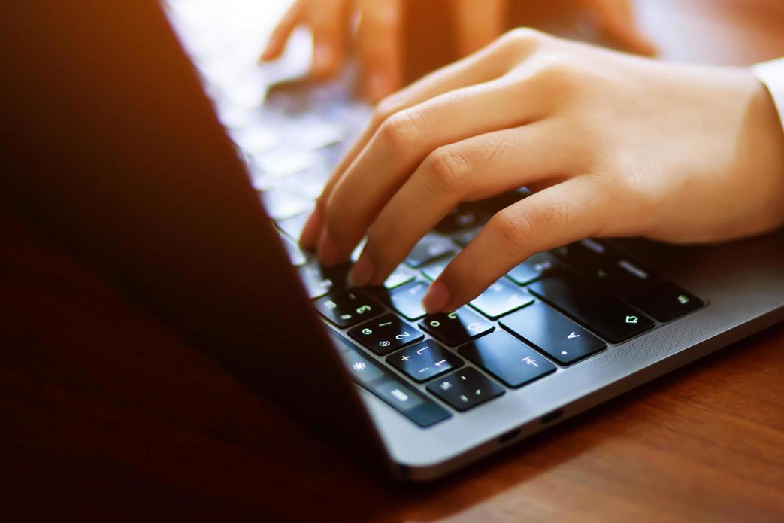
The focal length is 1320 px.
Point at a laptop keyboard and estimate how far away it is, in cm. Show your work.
Position in the image: (392, 312)
Edges: (189, 42), (582, 360)
Size in the image = √((582 - 189)² + (360 - 42)²) = 506 px
True size ≈ 17.0 cm
Depth = focal length × true size / size in the image = 1320 × 17.0 / 506 = 44.3 cm
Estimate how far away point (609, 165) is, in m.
0.463
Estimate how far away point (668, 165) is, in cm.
47.2
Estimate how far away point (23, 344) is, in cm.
43.4
